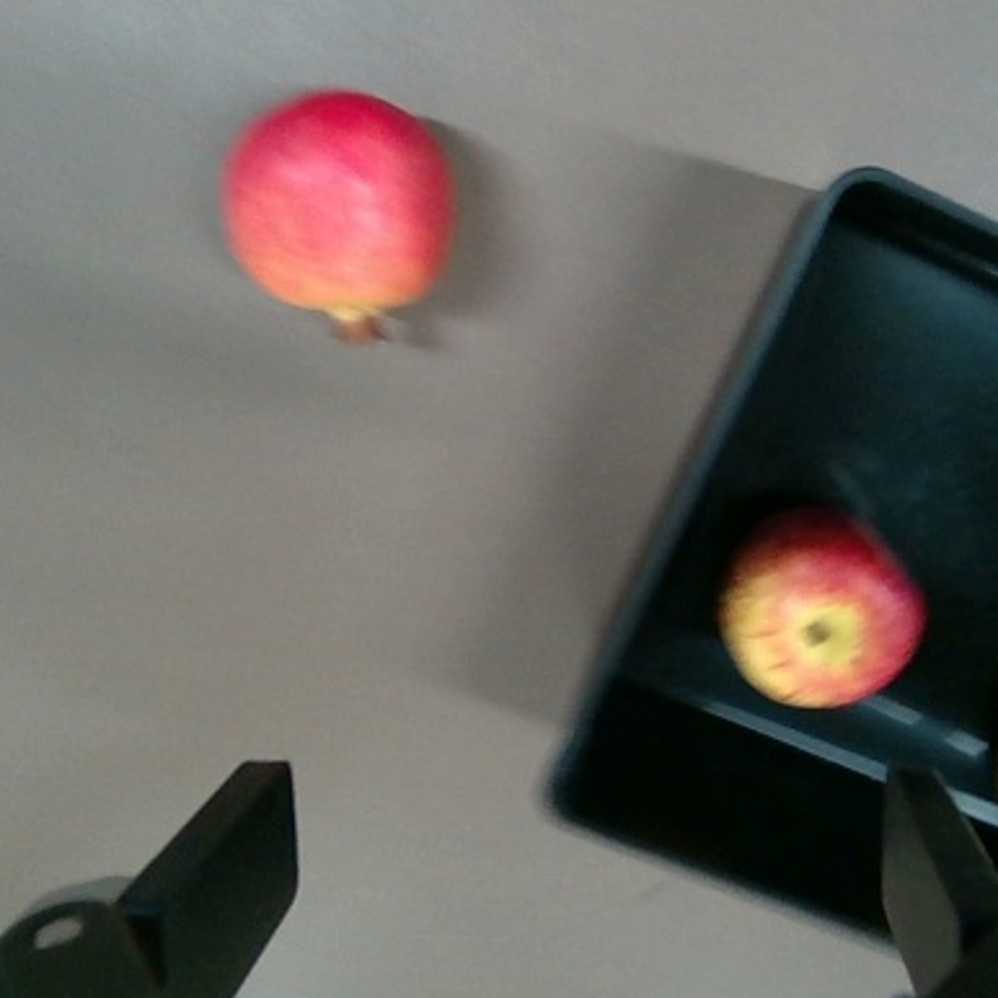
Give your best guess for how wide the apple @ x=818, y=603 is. 75 mm
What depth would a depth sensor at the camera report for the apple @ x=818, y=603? 360 mm
